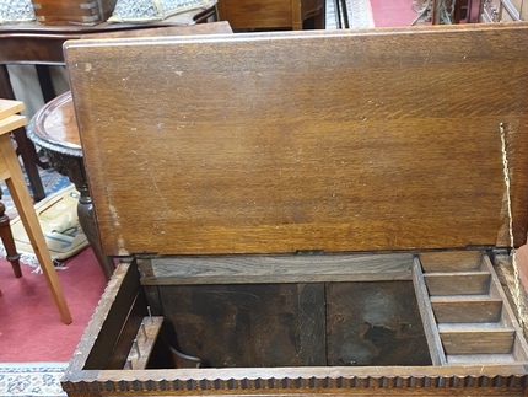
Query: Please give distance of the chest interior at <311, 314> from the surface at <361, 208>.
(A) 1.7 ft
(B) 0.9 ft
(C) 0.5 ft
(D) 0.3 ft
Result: B
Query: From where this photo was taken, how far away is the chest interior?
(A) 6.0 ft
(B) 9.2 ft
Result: A
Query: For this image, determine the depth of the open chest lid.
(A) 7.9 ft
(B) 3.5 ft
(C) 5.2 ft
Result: C
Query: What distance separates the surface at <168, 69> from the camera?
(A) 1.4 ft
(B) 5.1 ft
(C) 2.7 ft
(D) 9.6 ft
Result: B
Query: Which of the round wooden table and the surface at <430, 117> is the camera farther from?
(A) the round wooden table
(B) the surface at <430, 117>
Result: A
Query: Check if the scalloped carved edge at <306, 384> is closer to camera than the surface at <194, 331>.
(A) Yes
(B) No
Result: A
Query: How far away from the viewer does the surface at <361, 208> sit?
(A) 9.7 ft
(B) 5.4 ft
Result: B
